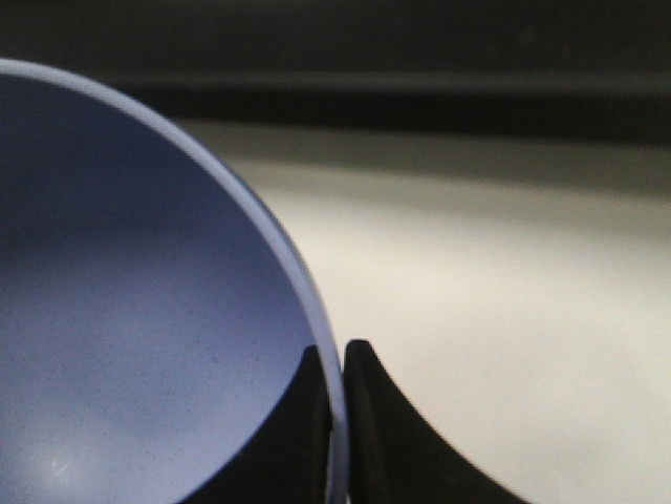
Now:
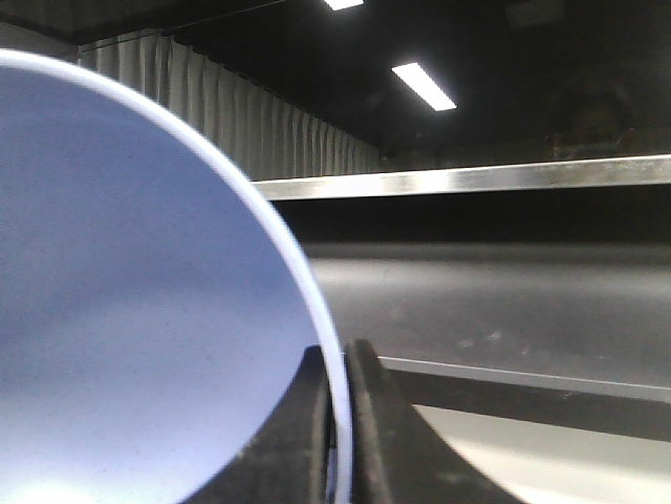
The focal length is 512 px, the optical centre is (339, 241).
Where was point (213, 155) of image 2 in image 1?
moved
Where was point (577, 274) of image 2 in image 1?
out of view
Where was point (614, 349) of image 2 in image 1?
out of view
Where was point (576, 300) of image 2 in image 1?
out of view
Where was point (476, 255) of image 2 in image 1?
out of view
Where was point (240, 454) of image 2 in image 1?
on the gripper
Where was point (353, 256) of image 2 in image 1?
out of view
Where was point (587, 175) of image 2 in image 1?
out of view
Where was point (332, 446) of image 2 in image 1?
on the gripper
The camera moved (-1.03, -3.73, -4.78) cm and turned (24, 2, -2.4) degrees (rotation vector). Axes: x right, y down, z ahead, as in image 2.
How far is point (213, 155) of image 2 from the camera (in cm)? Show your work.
Same point in image 1: it moved, so can't triangulate
Depth by eye ≈ 10.0 cm
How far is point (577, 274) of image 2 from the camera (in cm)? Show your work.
Same point in image 1: out of view, so can't triangulate
Depth by eye ≈ 29.5 cm
